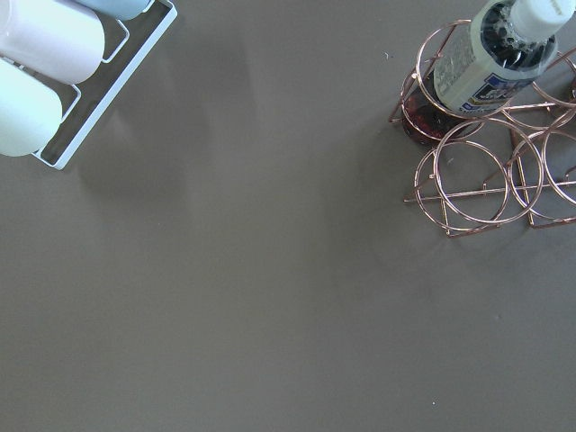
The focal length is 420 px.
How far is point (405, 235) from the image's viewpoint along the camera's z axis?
44.2 centimetres

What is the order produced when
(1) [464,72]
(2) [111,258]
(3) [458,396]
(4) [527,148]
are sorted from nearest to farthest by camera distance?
1. (1) [464,72]
2. (4) [527,148]
3. (3) [458,396]
4. (2) [111,258]

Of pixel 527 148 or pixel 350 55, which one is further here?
pixel 350 55

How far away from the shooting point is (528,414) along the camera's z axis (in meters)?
0.413

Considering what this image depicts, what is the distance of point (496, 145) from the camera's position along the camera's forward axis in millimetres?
453

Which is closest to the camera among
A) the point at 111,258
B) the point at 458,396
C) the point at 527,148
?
the point at 527,148

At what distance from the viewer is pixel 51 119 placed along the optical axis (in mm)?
376

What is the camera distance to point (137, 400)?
0.428 m

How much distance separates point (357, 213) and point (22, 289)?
36.8 cm

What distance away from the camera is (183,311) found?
43.9cm

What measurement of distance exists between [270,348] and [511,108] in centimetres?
36.6

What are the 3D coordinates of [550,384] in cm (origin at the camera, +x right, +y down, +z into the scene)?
(26.2, 16.7, 41.7)

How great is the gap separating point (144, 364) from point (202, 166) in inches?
8.56

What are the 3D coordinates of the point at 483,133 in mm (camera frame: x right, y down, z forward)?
(213, -92, 456)

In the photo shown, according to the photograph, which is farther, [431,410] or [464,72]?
[431,410]

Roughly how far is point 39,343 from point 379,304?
0.359m

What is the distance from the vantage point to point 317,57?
18.61 inches

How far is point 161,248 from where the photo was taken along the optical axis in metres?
0.449

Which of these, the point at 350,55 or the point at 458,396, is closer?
the point at 458,396

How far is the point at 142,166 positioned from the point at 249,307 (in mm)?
194

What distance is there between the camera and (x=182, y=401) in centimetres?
42.6

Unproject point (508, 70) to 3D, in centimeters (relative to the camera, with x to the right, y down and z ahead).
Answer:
(14.7, -9.8, 27.8)

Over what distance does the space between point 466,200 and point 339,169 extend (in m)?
0.139
